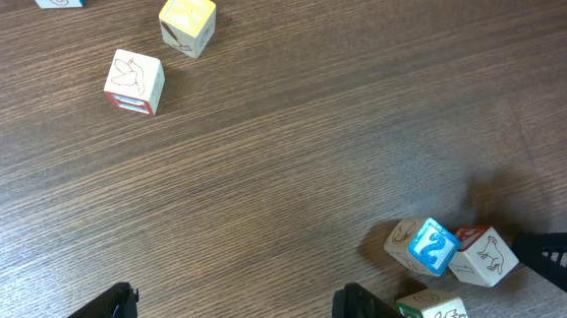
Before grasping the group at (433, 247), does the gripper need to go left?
No
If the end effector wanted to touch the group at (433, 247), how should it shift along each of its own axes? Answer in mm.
You'd move 128 mm right, 62 mm down and 107 mm forward.
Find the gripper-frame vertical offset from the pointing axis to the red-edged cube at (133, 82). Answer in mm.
Move the gripper 37 mm up.
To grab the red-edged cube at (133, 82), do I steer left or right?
That's left.
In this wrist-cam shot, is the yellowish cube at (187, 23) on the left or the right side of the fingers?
Confirmed: left.
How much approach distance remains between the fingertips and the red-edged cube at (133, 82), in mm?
The red-edged cube at (133, 82): 148 mm.
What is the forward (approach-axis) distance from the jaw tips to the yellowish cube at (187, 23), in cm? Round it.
Around 18 cm forward.
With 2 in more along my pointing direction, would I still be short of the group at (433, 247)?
Yes
